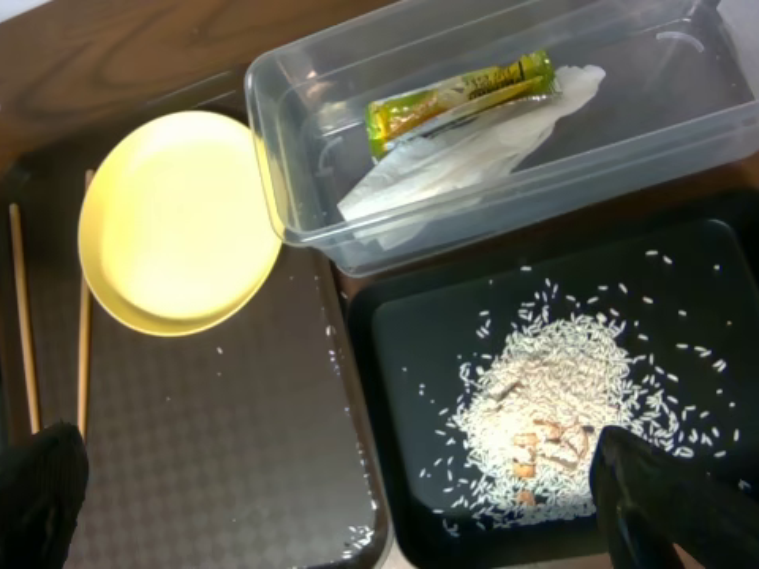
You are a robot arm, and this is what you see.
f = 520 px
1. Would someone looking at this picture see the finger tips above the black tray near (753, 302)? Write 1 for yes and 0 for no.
0
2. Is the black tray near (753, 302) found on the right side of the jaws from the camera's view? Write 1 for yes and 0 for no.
1
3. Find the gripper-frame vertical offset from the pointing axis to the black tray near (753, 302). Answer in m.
down: 0.074
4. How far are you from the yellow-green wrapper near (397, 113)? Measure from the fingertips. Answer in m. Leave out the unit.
0.326
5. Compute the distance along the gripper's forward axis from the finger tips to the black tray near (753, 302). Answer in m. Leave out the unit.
0.218
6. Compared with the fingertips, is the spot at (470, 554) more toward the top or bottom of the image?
bottom
